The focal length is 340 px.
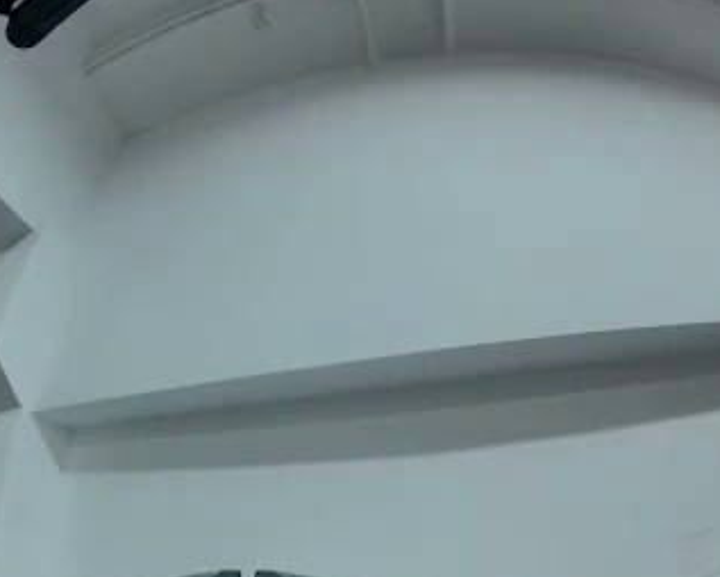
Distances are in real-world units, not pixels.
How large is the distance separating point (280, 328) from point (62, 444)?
0.79 m

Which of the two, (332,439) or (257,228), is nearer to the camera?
(332,439)

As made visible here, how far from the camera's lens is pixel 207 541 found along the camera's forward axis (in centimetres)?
55.8

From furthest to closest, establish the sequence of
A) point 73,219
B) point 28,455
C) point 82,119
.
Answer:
point 82,119
point 73,219
point 28,455

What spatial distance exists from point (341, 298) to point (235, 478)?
0.48 metres

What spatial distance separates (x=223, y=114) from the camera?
164.2 cm

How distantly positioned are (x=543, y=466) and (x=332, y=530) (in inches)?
18.52

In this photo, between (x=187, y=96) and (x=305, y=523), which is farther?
(x=187, y=96)

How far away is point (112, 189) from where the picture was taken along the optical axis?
4.494ft

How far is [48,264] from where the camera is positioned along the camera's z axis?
0.88m

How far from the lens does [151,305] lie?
83.1 cm

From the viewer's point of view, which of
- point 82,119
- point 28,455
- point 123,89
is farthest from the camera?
point 123,89

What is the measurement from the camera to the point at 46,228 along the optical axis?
3.026ft

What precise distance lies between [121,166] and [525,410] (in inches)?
76.91

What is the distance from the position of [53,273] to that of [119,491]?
2.587 feet

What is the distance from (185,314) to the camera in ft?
2.60

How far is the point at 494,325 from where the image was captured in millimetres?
710

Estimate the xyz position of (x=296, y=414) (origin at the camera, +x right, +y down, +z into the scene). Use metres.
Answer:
(-0.141, 0.292, 0.765)

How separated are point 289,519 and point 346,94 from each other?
162.7 centimetres

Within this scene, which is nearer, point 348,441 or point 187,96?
point 348,441

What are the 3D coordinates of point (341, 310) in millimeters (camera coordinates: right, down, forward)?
(-38, 45, 757)

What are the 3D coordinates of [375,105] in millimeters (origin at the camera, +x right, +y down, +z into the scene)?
(89, -723, 1417)

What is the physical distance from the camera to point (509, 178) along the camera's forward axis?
1.03m
